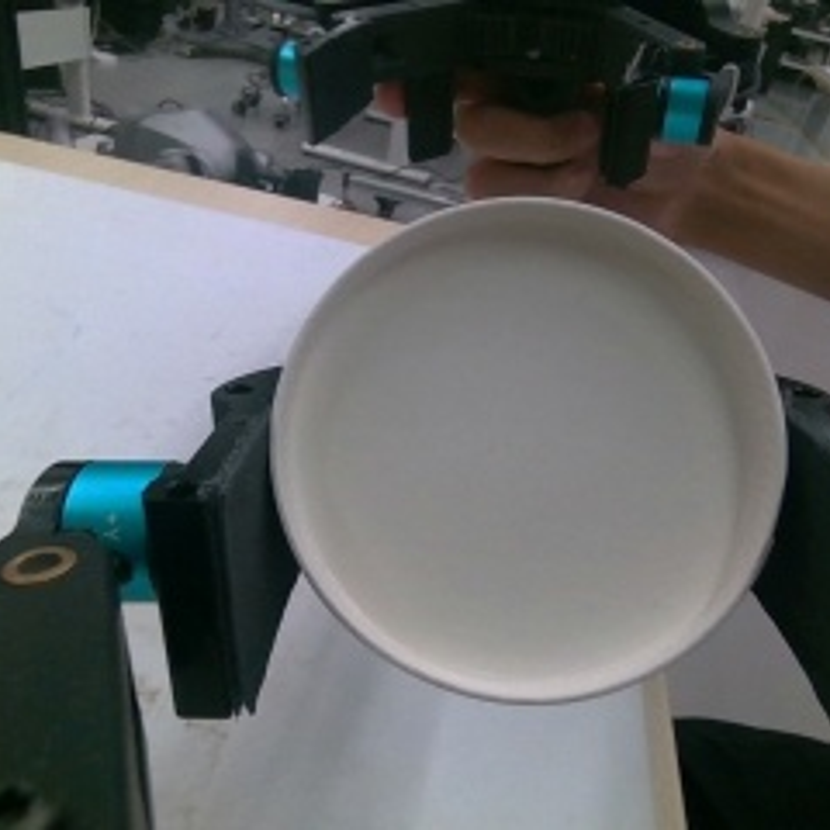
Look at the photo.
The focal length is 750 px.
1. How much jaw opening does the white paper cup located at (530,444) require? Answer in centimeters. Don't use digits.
six centimetres
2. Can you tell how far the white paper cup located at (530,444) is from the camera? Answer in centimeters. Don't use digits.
nine centimetres
